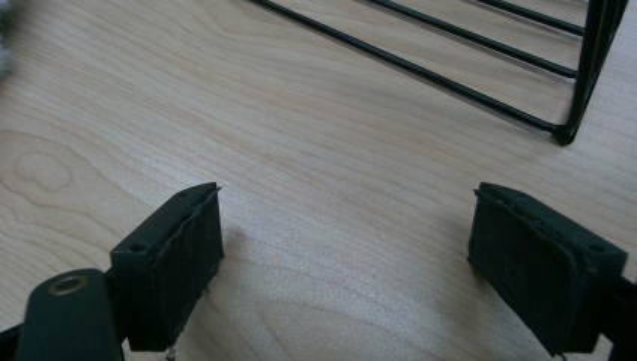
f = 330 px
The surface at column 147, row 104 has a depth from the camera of 0.132 m.
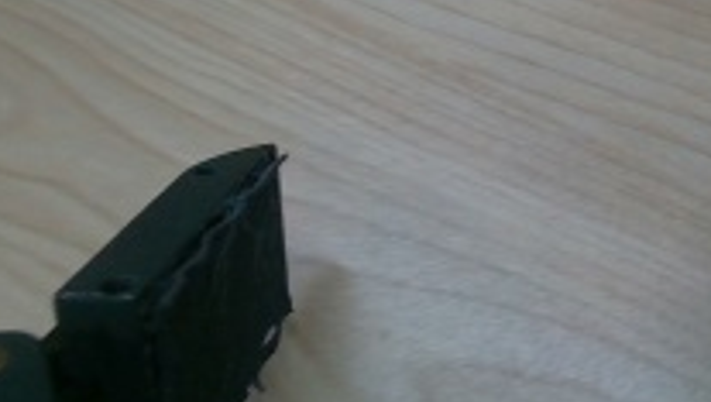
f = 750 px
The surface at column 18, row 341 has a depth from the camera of 0.069 m.
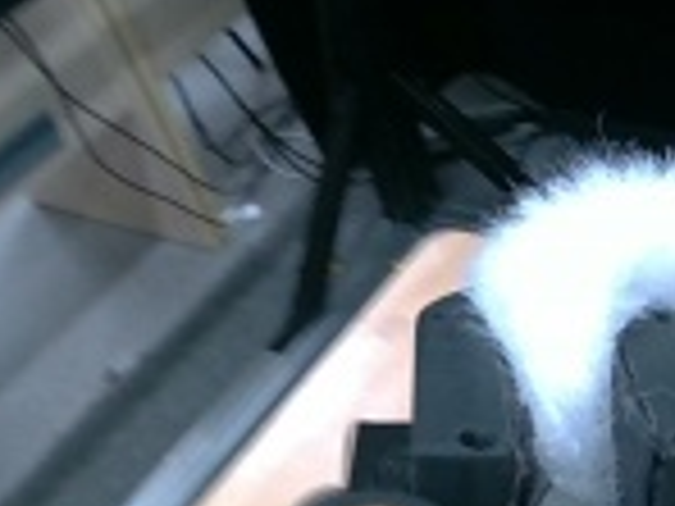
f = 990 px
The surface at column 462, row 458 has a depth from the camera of 0.077 m.
